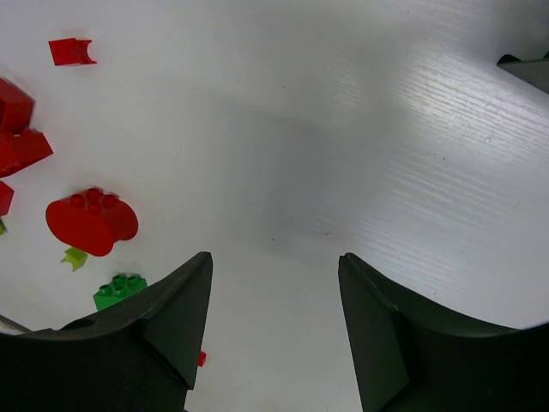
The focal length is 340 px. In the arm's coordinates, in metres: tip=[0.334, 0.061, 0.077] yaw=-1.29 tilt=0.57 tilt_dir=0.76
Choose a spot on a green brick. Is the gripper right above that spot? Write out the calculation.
Green brick: pixel (124, 285)
Going straight down, the gripper lands at: (314, 195)
Gap right in the image ≈ -0.165 m
Gap up in the image ≈ -0.094 m
Image right, in the arm's axes = (cos(yaw), sin(yaw)) = (cos(-1.29), sin(-1.29)) = (0.277, -0.961)
Image up, in the arm's axes = (-sin(yaw), cos(yaw)) = (0.961, 0.277)
Move = gap right × image right + gap up × image up = -0.165 × (0.277, -0.961) + (-0.094) × (0.961, 0.277) = (-0.136, 0.133) m
Goal = tip + move = (0.334, 0.061) + (-0.136, 0.133) = (0.198, 0.194) m
Length of the move = √((-0.136)² + 0.133²) = 0.190 m
Lined up (within 0.02 m)? 0.190 ≥ 0.02, so no
